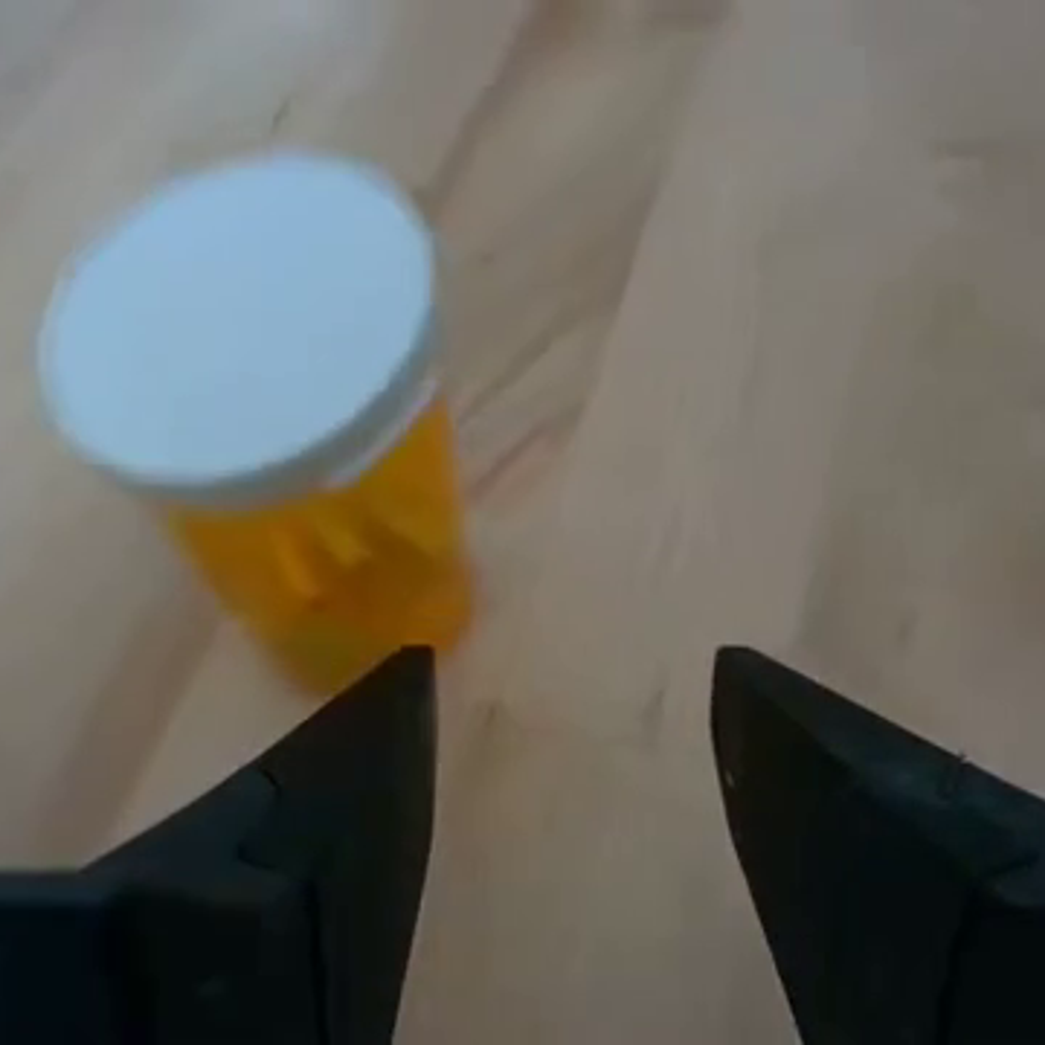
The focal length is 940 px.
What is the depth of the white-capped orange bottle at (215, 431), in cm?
9.6
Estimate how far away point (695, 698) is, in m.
0.15
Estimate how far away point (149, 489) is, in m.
0.10
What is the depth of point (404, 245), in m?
0.10
